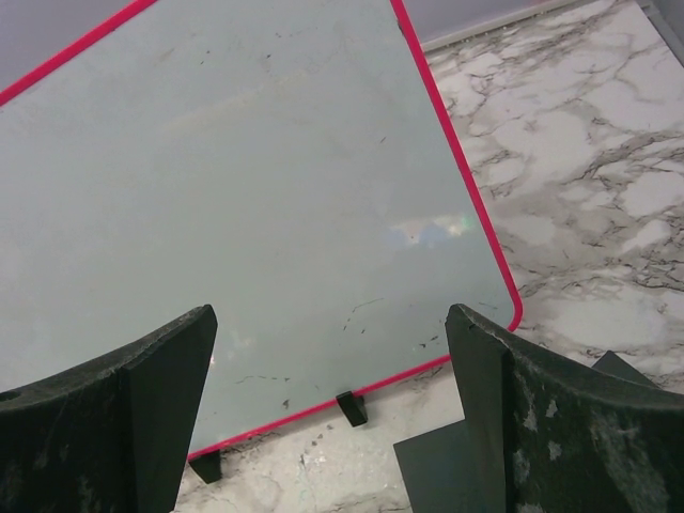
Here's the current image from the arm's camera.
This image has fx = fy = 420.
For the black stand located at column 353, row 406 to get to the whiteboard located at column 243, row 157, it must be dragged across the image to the left.
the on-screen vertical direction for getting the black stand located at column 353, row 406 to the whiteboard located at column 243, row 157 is up
